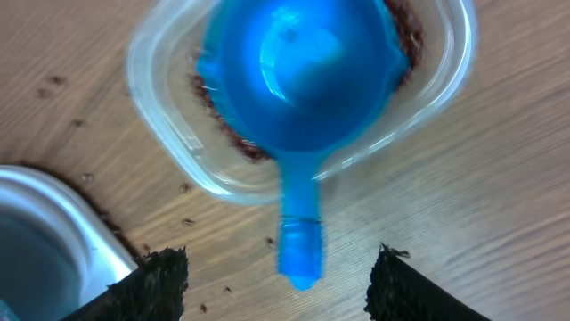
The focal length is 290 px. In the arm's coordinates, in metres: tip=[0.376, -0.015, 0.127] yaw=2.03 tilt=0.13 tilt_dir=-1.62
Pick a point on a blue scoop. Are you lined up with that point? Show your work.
Blue scoop: pixel (298, 80)
Going straight down, the gripper lands at: (296, 185)
Error right in the picture ≈ -0.003 m
Error up in the picture ≈ 0.048 m
Picture right, in the arm's axes = (cos(yaw), sin(yaw)) = (cos(2.03), sin(2.03)) = (-0.443, 0.896)
Picture up, in the arm's axes = (-sin(yaw), cos(yaw)) = (-0.896, -0.443)
Move = error right * picture right + error up * picture up = -0.003 * (-0.443, 0.896) + 0.048 * (-0.896, -0.443) = (-0.042, -0.024) m
Target = tip + move = (0.376, -0.015) + (-0.042, -0.024) = (0.334, -0.039) m
Length of the move = sqrt((-0.042)^2 + (-0.024)^2) = 0.048 m
Lined up (within 0.02 m)? 0.048 >= 0.02, so no
